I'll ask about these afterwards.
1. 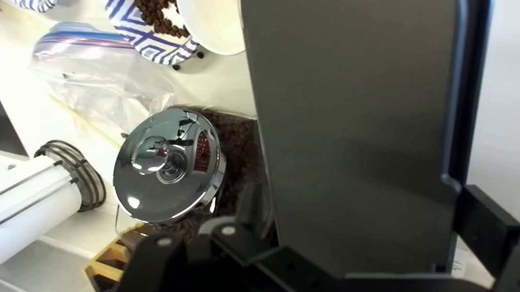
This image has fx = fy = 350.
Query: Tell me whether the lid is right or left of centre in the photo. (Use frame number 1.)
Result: left
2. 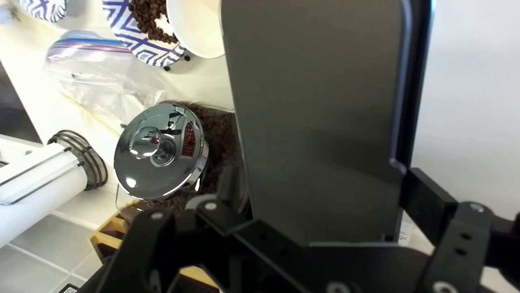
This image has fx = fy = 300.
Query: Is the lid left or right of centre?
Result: left
